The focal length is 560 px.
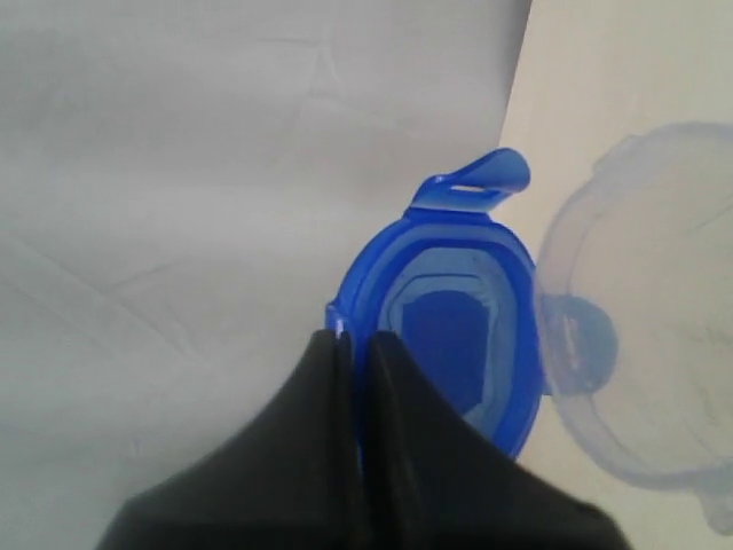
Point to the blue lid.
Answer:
[452,332]

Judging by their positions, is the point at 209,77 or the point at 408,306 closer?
the point at 408,306

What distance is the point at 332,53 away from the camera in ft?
1.589

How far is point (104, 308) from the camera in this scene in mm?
451

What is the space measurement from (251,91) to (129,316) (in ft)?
0.684

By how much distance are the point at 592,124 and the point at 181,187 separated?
1.048 feet

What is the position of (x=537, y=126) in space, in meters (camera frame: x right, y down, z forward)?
(0.146, -0.103, 0.476)

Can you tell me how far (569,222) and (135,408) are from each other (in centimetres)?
37.2

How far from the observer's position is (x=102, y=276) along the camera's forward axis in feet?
1.471

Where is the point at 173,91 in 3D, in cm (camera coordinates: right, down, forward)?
(-15.2, -12.6, 45.2)

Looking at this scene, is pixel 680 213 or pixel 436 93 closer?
pixel 680 213

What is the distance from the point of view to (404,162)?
1.679 feet

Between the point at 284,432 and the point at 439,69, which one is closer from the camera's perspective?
the point at 284,432

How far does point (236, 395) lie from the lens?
0.487 meters

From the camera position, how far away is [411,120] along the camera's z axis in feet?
1.674

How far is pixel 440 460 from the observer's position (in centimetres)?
6.9

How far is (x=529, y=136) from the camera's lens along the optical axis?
0.484 m

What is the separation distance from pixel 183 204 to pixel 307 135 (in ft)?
0.387
